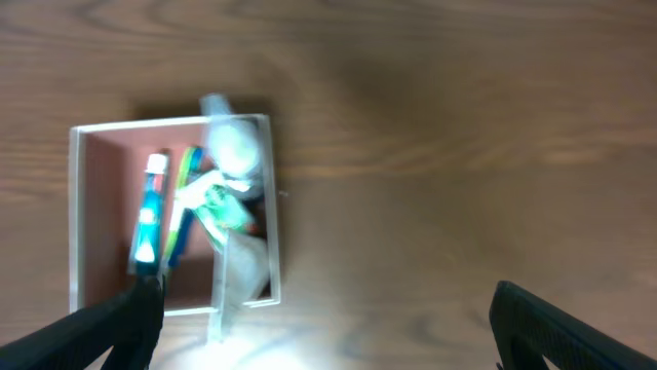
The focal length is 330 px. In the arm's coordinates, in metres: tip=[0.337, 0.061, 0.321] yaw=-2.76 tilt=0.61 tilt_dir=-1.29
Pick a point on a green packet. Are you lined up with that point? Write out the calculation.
Green packet: pixel (222, 214)
Spot straight below the gripper: (308, 257)
Gap right in the picture ≈ -0.102 m
Gap up in the picture ≈ 0.051 m
Picture right, in the arm's axes = (cos(yaw), sin(yaw)) = (cos(-2.76), sin(-2.76)) = (-0.928, -0.372)
Picture up, in the arm's axes = (-sin(yaw), cos(yaw)) = (0.372, -0.928)
Move = gap right × picture right + gap up × picture up = -0.102 × (-0.928, -0.372) + 0.051 × (0.372, -0.928) = (0.114, -0.009) m
New position = tip + move = (0.337, 0.061) + (0.114, -0.009) = (0.451, 0.052) m
Length of the move = √(0.114² + (-0.009)²) = 0.114 m
Lined up (within 0.02 m)? 0.114 ≥ 0.02, so no
